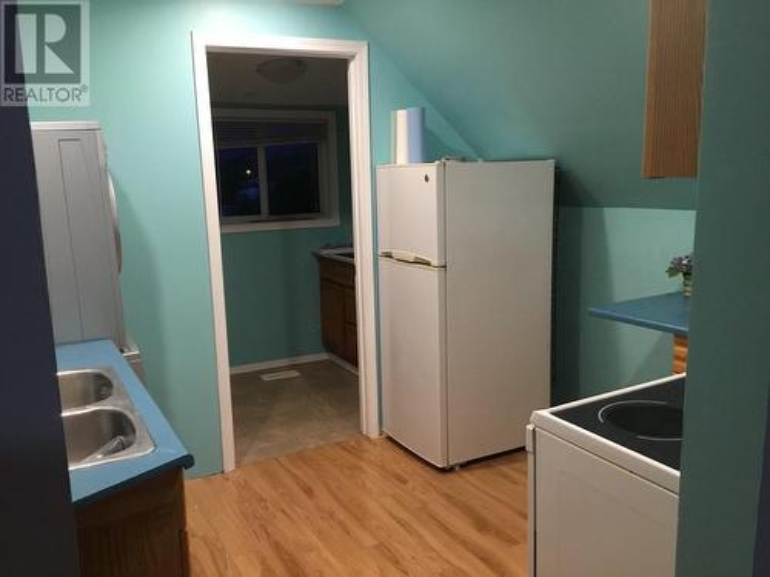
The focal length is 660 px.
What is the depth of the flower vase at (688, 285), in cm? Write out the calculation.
Edge pixels: (687, 275), (687, 296)
Physical size ≈ 8.9 cm
Size in the image = 296 − 275 = 21 px
Distance from the camera = focal length × physical size ÷ size in the image = 660 × 8.9 ÷ 21 = 279.7 cm
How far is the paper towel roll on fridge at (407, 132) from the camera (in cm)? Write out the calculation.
Edge pixels: (407, 107), (409, 164)
Physical size ≈ 28.9 cm
Size in the image = √((409 − 407)² + (164 − 107)²) = 57 px
Distance from the camera = focal length × physical size ÷ size in the image = 660 × 28.9 ÷ 57 = 334.6 cm
